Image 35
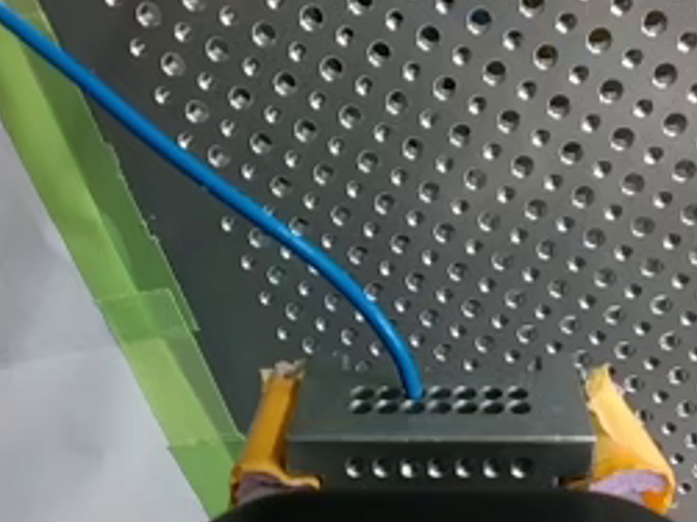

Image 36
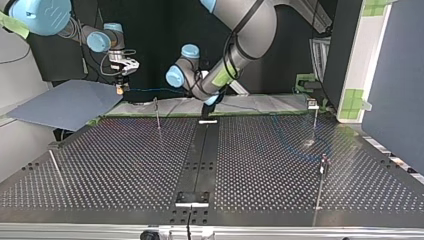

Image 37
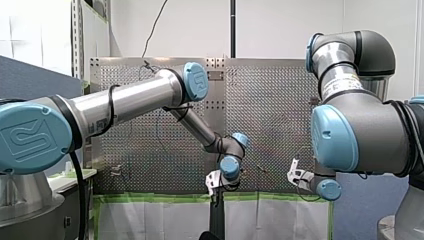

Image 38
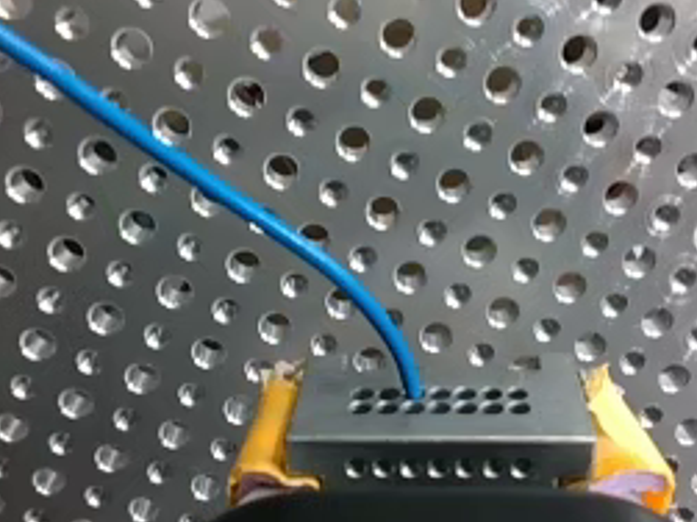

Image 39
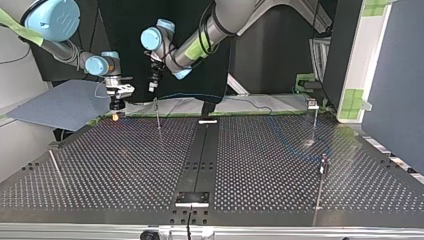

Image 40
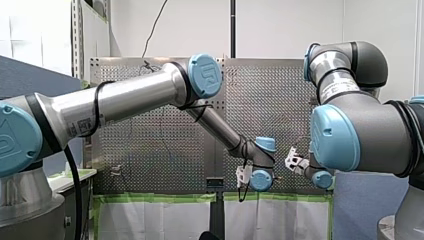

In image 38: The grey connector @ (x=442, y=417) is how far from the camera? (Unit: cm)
That's 11.4 cm.
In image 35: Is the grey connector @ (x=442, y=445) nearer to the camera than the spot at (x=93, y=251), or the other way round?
The grey connector @ (x=442, y=445), by the look of it.
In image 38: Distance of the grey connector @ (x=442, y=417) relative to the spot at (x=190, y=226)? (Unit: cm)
That's roughly 12.5 cm.
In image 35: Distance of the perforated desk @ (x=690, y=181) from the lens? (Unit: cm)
32.6 cm from the camera.
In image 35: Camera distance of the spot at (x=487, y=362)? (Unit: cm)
I'd estimate 38.7 cm.
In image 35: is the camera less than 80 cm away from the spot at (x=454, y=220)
yes
